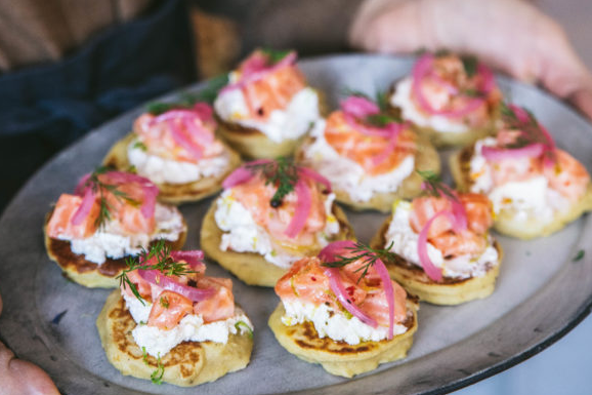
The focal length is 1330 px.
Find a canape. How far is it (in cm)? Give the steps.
Location: (173, 320)
Endpoints: (112, 291), (250, 355)
Size in the image = √((250 - 112)² + (355 - 291)²) = 152 px
True size ≈ 6.3 cm
Distance = focal length × true size / size in the image = 1330 × 6.3 / 152 = 55.1 cm
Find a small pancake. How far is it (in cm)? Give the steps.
Location: (176, 358)
Endpoints: (98, 334), (246, 365)
Size in the image = √((246 - 98)² + (365 - 334)²) = 151 px
True size ≈ 6.1 cm
Distance = focal length × true size / size in the image = 1330 × 6.1 / 151 = 53.7 cm
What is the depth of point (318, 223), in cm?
61.5
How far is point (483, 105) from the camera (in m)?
0.702
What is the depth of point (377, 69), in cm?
73.6
